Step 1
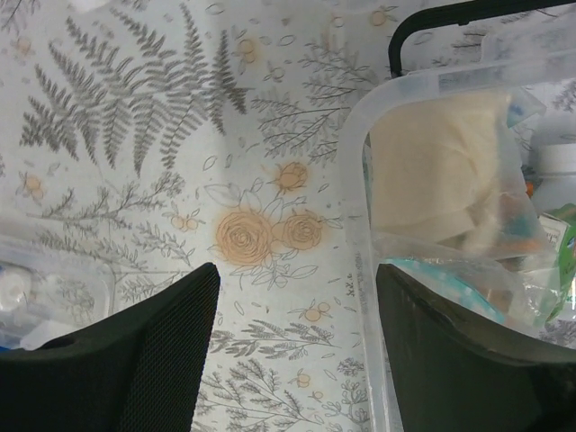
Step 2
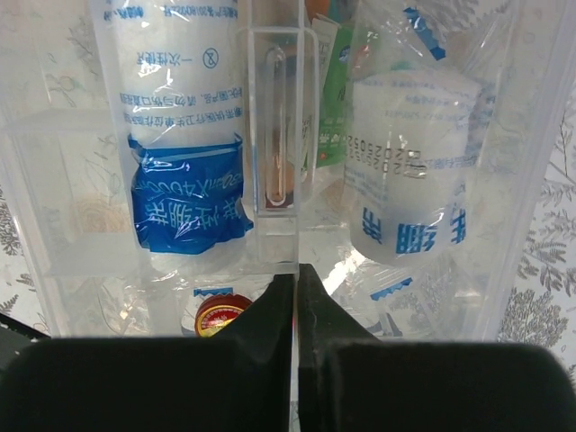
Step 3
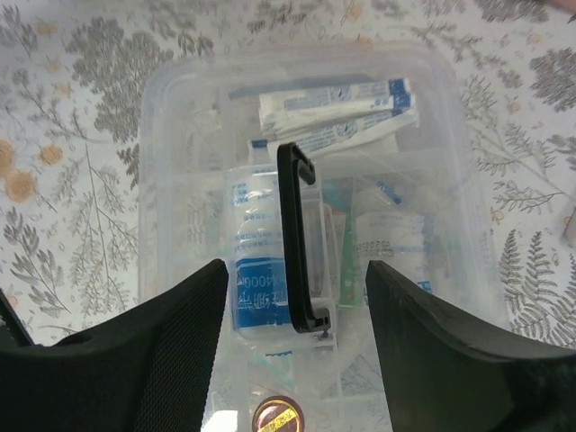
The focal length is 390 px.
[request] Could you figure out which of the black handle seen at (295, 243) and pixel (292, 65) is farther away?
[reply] Pixel (292, 65).
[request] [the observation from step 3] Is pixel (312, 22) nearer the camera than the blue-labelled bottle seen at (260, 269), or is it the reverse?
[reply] The blue-labelled bottle seen at (260, 269).
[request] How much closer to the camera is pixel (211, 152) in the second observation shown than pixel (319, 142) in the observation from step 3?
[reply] 9.8 cm.
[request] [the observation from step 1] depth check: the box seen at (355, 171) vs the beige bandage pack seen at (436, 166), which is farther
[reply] The box.
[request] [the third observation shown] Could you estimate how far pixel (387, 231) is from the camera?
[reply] 18.3 cm.
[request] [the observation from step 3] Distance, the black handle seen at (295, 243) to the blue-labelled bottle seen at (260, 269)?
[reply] 3.9 cm.
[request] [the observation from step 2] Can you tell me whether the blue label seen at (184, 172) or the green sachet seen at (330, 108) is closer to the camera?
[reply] The blue label.
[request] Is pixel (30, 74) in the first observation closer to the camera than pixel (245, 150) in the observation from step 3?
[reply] Nope.
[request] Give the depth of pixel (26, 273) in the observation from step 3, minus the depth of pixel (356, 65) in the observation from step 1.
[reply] 10.7 cm.
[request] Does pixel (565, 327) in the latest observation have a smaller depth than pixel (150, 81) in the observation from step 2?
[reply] Nope.
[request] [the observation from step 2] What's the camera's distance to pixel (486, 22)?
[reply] 20.8 cm.
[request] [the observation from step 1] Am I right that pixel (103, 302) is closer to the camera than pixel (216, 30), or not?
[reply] Nope.
